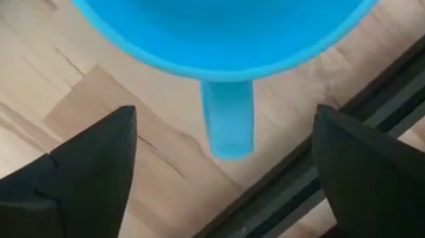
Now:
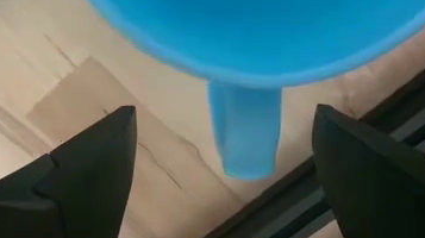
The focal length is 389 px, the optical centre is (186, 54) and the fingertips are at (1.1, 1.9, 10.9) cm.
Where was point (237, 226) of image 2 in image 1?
[237, 211]
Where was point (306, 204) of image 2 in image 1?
[298, 185]
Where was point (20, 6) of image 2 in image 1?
[32, 25]
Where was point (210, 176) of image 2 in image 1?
[210, 167]
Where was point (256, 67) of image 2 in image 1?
[227, 64]
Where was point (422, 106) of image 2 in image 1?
[395, 91]
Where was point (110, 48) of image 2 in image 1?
[112, 56]
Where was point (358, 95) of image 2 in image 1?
[339, 85]
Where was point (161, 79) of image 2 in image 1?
[159, 81]
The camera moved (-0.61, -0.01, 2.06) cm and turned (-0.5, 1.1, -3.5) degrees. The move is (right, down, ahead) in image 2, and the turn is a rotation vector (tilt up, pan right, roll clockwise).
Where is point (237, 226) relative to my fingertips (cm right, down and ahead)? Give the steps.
Same point in image 1: (237, 211)
Lens distortion: small
Without the rotation = (237, 211) rotated by (0.5, -1.1, 3.5) degrees = (220, 209)
Parallax in x = 220 - 237 = -17 px
Pixels from centre = 220 - 186 = 34 px
Depth = (focal length × move right - pixels from centre × move ahead) / parallax = (389 × (-0.61) - 34 × 2.06) / (-17) = (-237.29 - 70.04) / (-17) = -307.33 / (-17) = 18.1 cm
Right of the camera = (x - centre x) × depth / focal length = (237 - 186) × 18.1 / 389 = 2.4 cm
Down from the camera = (y - centre y) × depth / focal length = (226 - 54) × 18.1 / 389 = 8.0 cm
From the fingertips = (right, down, depth) - fingertips = (2.4, 8.0, 18.1) - (1.1, 1.9, 10.9) = (1.3, 6.1, 7.2) cm
Between the fingers? no
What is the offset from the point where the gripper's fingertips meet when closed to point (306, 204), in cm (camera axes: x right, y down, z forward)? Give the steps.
Same point in image 1: (298, 185)
Lens distortion: small
Without the rotation = (298, 185) rotated by (0.5, -1.1, 3.5) degrees = (282, 187)
Parallax in x = 282 - 306 = -24 px
Pixels from centre = 282 - 186 = 96 px
Depth = (focal length × move right - pixels from centre × move ahead) / parallax = (389 × (-0.61) - 96 × 2.06) / (-24) = (-237.29 - 197.76) / (-24) = -435.05 / (-24) = 18.1 cm
Right of the camera = (x - centre x) × depth / focal length = (306 - 186) × 18.1 / 389 = 5.6 cm
Down from the camera = (y - centre y) × depth / focal length = (204 - 54) × 18.1 / 389 = 7.0 cm
From the fingertips = (right, down, depth) - fingertips = (5.6, 7.0, 18.1) - (1.1, 1.9, 10.9) = (4.5, 5.1, 7.2) cm
Between the fingers? no
